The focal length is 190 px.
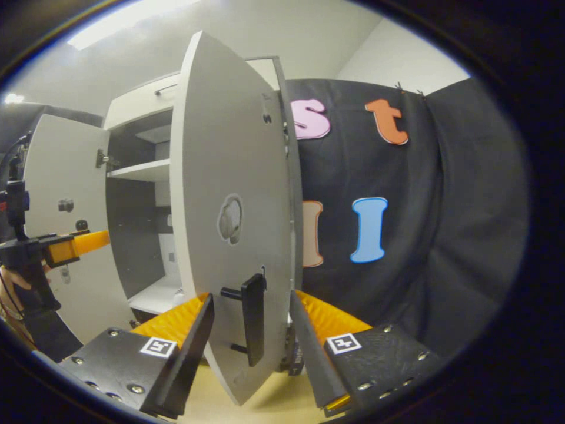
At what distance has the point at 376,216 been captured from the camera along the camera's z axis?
0.69 meters

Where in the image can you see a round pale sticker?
(230, 219)

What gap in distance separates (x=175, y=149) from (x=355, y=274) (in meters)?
0.80

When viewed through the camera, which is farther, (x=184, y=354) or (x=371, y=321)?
(x=371, y=321)

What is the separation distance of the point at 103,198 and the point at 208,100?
1.470 ft

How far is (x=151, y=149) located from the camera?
0.56 m

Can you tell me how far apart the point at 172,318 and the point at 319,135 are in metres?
0.73

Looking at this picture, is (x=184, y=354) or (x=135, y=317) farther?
(x=135, y=317)

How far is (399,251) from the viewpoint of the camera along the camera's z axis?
2.308 feet

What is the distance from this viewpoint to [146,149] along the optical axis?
1.731 ft

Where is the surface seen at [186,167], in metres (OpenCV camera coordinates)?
(-0.070, -0.039, 0.124)

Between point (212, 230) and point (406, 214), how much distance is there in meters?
0.80

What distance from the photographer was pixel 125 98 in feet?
0.99

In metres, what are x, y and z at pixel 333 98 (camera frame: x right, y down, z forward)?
(0.244, -0.548, 0.658)

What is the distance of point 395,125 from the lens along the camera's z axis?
2.144ft

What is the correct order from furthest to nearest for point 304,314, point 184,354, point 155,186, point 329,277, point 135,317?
point 329,277
point 155,186
point 135,317
point 304,314
point 184,354

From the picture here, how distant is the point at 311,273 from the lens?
2.338ft

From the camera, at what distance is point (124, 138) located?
395mm
